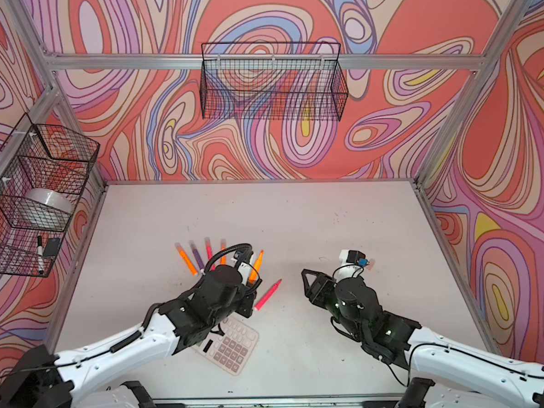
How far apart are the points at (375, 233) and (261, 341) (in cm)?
53.0
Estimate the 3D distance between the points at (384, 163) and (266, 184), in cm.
44.6
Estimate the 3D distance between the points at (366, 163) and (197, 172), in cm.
62.7
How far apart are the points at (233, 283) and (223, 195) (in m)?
0.64
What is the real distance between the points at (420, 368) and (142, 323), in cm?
46.6
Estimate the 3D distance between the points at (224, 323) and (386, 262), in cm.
52.4
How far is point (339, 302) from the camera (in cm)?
62.5
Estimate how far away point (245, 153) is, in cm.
119.9
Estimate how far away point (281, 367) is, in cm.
82.3
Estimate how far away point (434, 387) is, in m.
0.65
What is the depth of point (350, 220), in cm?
113.1
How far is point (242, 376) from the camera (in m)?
0.81
